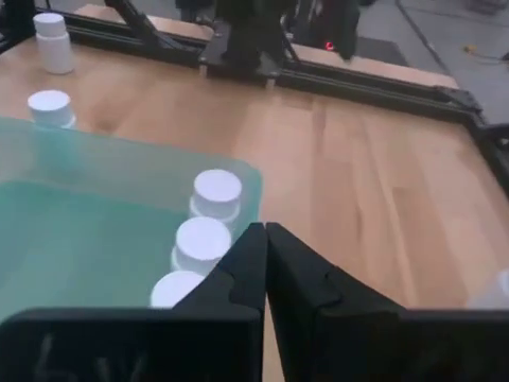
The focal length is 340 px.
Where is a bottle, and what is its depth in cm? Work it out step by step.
Position in the image: (53, 40)
Endpoints: (37, 46), (69, 40)
Apparent span = √((69 − 37)² + (46 − 40)²) = 33 px
Physical span ≈ 4.2 cm
Depth = focal length × physical span / apparent span = 340 × 4.2 / 33 = 43.3 cm
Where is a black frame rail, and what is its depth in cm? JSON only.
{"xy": [437, 102], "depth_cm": 54.5}
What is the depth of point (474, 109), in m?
0.533
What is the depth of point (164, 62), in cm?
55.7
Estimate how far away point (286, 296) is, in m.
0.077
